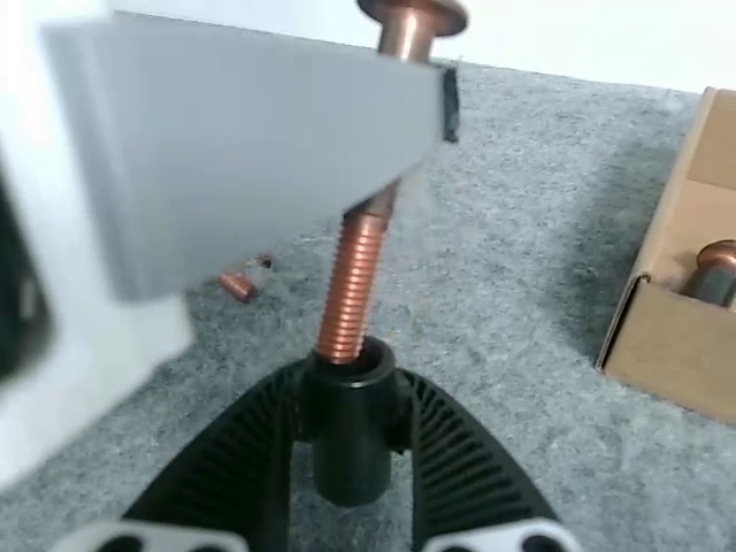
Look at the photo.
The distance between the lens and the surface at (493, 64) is 41.9 cm.
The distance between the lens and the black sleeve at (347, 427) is 10.7 cm.
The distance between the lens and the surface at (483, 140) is 32.7 cm.
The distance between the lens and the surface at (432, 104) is 8.5 cm.
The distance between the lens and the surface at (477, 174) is 29.9 cm.
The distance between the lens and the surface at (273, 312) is 22.1 cm.
